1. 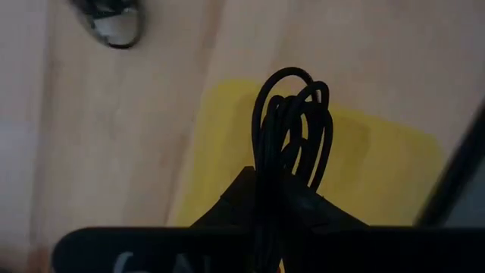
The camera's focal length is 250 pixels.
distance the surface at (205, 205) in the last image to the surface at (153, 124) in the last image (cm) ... 8.6
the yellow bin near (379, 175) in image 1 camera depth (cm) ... 19.7
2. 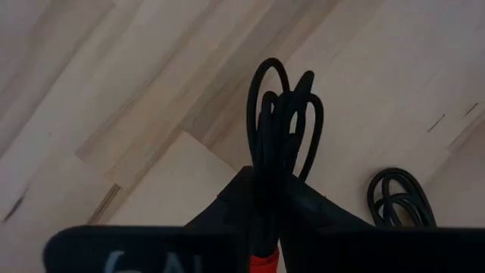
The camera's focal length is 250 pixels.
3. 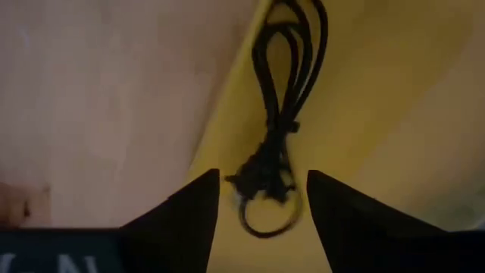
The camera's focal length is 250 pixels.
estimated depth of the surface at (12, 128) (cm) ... 15.4
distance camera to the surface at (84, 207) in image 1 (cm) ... 24.6
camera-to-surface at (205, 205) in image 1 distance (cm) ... 22.6
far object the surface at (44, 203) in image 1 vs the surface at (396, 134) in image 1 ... surface at (44, 203) in image 1
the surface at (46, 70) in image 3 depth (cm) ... 13.4
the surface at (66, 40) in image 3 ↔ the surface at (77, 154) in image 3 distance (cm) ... 7.8
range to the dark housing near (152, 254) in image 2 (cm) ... 3.5
